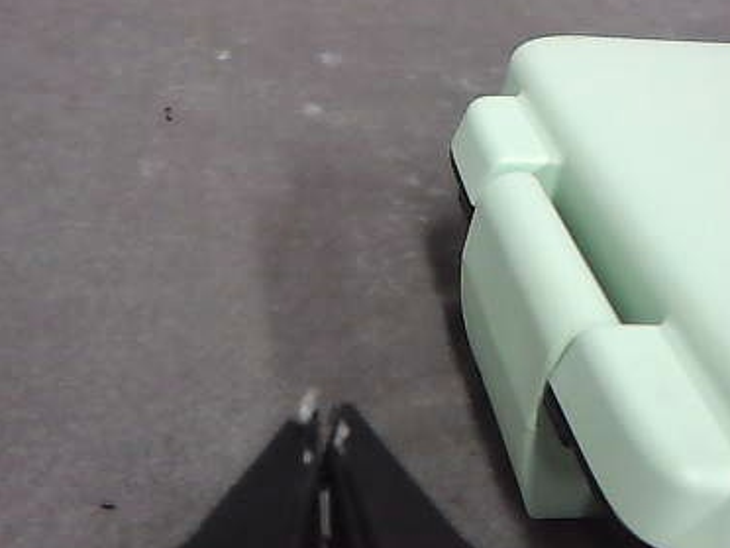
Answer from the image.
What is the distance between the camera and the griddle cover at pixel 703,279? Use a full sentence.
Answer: The griddle cover at pixel 703,279 appears at a camera distance of 8.6 inches.
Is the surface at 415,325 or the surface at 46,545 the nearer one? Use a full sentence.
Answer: Comparing the surface at 415,325 and the surface at 46,545, the smaller distance from the camera belongs to the surface at 46,545.
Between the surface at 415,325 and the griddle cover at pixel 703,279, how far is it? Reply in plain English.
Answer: Straight-line distance, the griddle cover at pixel 703,279 to the surface at 415,325: 5.1 inches.
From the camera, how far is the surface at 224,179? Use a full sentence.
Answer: The photo places the surface at 224,179 at a depth of 15.7 inches.
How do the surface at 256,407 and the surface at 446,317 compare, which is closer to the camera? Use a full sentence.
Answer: In this photo, of the surface at 256,407 and the surface at 446,317, the one closer to the camera is the surface at 256,407.
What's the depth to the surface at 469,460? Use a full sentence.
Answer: Relative to the camera, the surface at 469,460 sits at a depth of 11.0 inches.
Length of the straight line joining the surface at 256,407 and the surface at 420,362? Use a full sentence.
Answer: A string stretched from the surface at 256,407 to the surface at 420,362 would measure 2.4 inches.
